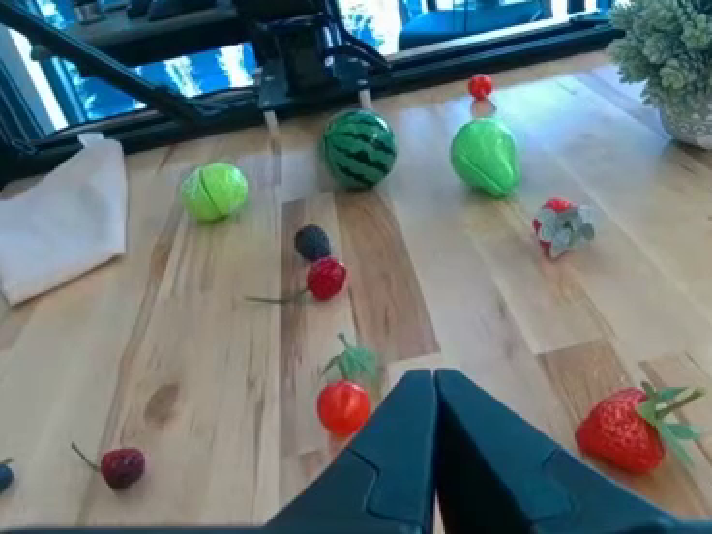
If a printed copy of the photo were rotated by 180 degrees twice, where would the strawberry seen at x=623, y=434 be, left or right?
right
A tight bounding box around the strawberry seen at x=623, y=434 must grow to also include the red tomato seen at x=343, y=403. Which side edge has to be pushed outward, the right or left one?
left
